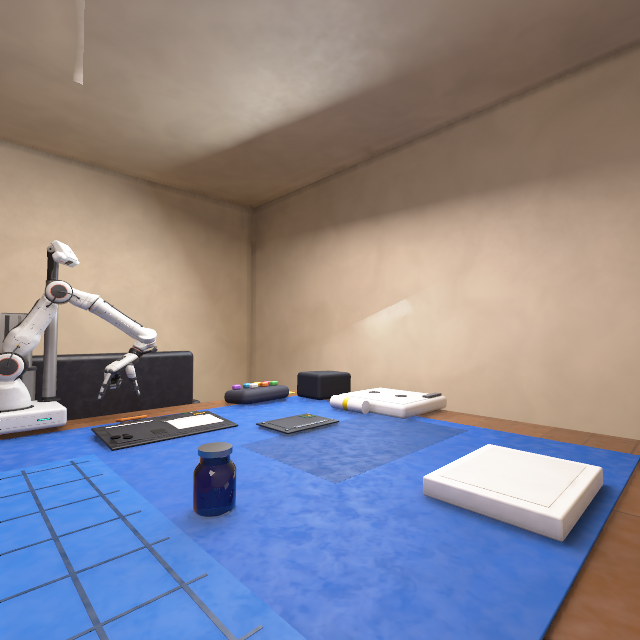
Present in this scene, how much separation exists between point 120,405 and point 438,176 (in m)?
2.415

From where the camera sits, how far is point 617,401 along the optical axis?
173.7 centimetres

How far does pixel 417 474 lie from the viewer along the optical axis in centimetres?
106.8

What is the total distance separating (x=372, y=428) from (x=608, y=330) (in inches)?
48.16

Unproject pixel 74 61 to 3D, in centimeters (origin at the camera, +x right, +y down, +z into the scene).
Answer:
(-119.8, -126.2, 182.9)

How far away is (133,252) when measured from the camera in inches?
123.53

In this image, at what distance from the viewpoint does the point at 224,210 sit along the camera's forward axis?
3.746m

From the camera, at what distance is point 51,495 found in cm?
92.7

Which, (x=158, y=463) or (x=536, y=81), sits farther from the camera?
(x=536, y=81)

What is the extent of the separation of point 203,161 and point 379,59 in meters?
1.596

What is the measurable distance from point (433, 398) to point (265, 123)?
1945 mm

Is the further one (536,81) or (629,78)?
(536,81)

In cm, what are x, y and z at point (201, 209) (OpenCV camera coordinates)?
(-113.0, -105.4, 357.5)

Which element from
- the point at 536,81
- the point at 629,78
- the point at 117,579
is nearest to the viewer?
the point at 117,579

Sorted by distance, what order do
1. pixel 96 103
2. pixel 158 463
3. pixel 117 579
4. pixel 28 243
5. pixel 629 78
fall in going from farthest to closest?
pixel 28 243, pixel 96 103, pixel 629 78, pixel 158 463, pixel 117 579

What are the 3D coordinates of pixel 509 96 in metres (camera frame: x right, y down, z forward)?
(1.062, -1.253, 2.101)

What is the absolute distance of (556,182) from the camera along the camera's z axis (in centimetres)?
194.0

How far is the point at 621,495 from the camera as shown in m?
0.946

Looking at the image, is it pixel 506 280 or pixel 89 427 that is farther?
pixel 506 280

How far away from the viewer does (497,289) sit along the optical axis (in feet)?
7.014

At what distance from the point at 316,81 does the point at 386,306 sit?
1.449 metres

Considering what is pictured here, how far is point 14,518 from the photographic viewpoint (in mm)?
808

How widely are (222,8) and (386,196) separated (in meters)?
1.522
